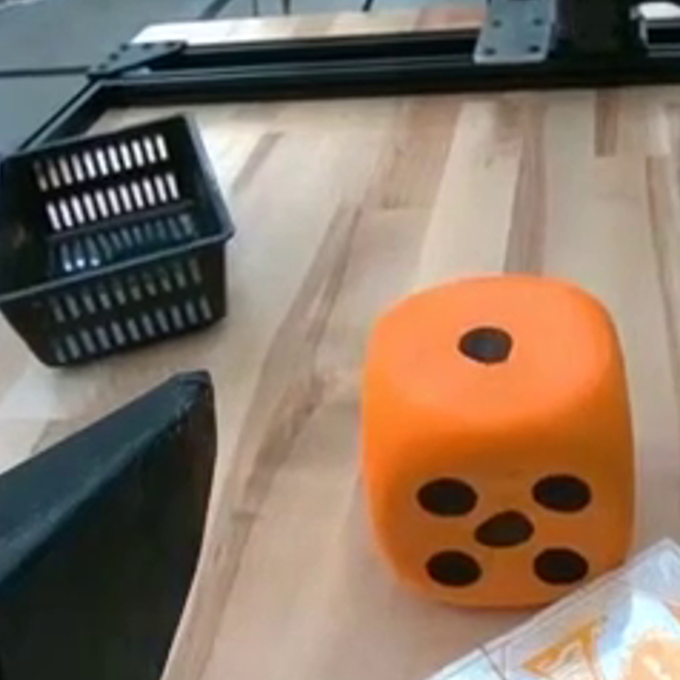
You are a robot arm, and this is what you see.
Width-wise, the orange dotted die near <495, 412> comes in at 7.8 cm.
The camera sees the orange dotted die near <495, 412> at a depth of 26.2 cm.
